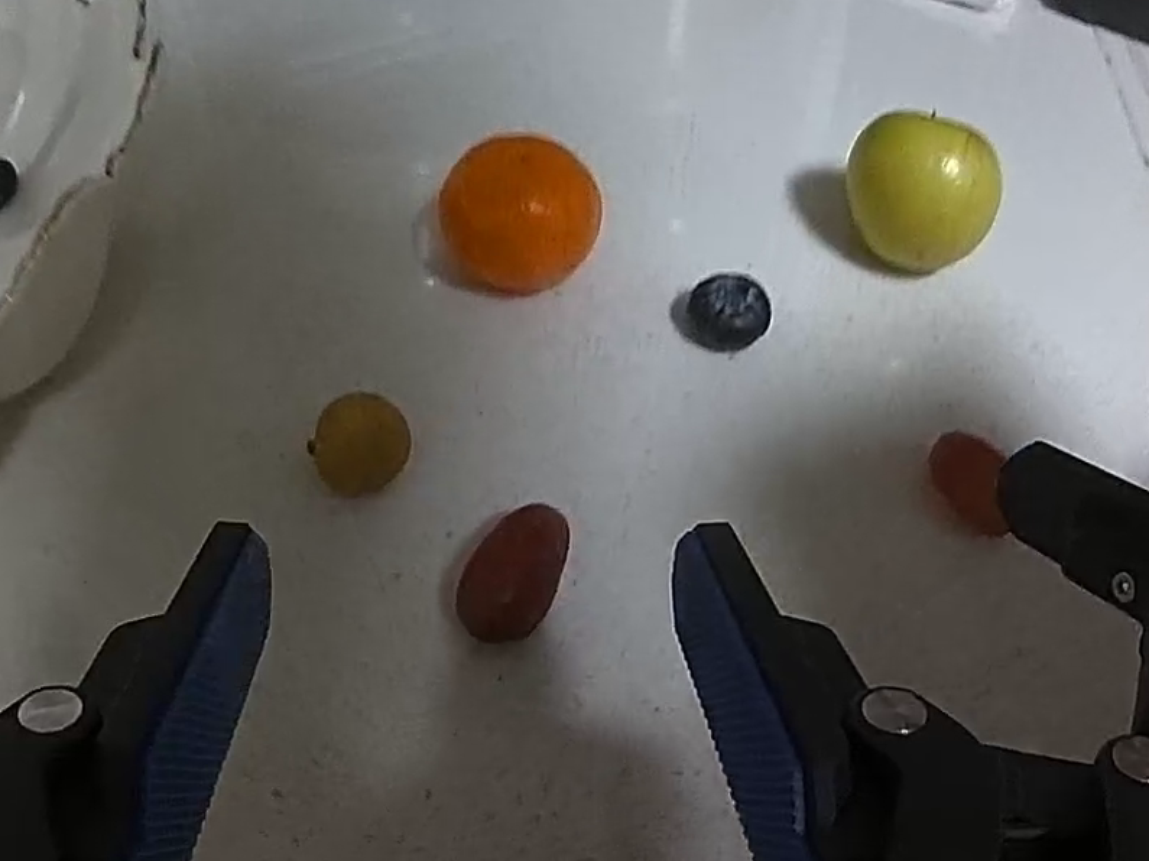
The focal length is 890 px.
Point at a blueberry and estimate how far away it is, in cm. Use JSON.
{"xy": [724, 312], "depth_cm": 22.1}
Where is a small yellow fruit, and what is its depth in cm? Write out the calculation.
Position in the image: (363, 442)
Opposite edges: (337, 397), (382, 487)
Size in pixels = sqrt((382 - 337)^2 + (487 - 397)^2) = 101 px
Physical size ≈ 2.2 cm
Distance = focal length * physical size / size in pixels = 890 * 2.2 / 101 = 19.4 cm
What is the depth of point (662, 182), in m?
0.280
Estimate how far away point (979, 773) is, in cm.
6.2
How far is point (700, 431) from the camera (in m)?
0.209
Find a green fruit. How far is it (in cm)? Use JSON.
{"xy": [925, 182], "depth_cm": 21.8}
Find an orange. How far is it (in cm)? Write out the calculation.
Position in the image: (516, 201)
Opposite edges: (438, 214), (601, 214)
Size in pixels = 601 - 438 = 163 px
Physical size ≈ 4.4 cm
Distance = focal length * physical size / size in pixels = 890 * 4.4 / 163 = 24.0 cm
